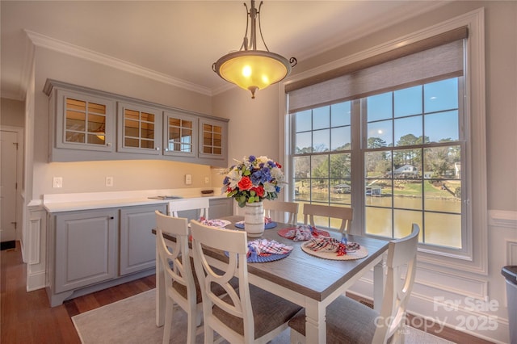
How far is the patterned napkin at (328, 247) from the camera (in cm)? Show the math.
Edges: (303, 243), (359, 248)
Physical size ≈ 33.6 cm
Apparent size = √((359 − 303)² + (248 − 243)²) = 56 px
Focal length ≈ 240 px
Distance from the camera = focal length × physical size / apparent size = 240 × 33.6 / 56 = 144.0 cm
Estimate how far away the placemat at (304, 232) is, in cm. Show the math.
Edges: (277, 233), (329, 233)
Physical size ≈ 39.3 cm
Apparent size = 329 − 277 = 52 px
Distance from the camera = focal length × physical size / apparent size = 240 × 39.3 / 52 = 181.4 cm
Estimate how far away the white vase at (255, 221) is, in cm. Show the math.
Edges: (253, 202), (255, 237)
Physical size ≈ 25.0 cm
Apparent size = √((255 − 253)² + (237 − 202)²) = 35 px
Distance from the camera = focal length × physical size / apparent size = 240 × 25.0 / 35 = 171.4 cm
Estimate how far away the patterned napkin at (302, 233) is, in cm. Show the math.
Edges: (279, 234), (320, 232)
Physical size ≈ 28.5 cm
Apparent size = √((320 − 279)² + (234 − 232)²) = 41 px
Distance from the camera = focal length × physical size / apparent size = 240 × 28.5 / 41 = 166.8 cm
